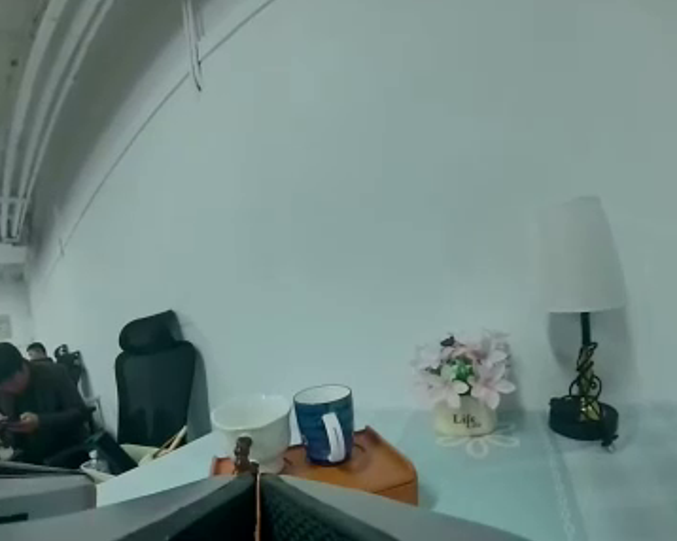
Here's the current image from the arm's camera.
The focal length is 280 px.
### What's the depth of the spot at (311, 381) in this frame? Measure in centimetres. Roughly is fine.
Approx. 76 centimetres

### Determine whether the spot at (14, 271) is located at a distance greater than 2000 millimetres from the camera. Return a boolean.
True

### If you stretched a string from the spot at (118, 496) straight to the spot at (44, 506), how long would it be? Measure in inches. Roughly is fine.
Approx. 19 inches

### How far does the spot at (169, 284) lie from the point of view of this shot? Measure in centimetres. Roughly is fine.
Approx. 109 centimetres

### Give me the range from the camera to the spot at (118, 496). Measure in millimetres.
Approx. 292 millimetres

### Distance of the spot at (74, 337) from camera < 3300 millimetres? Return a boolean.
True

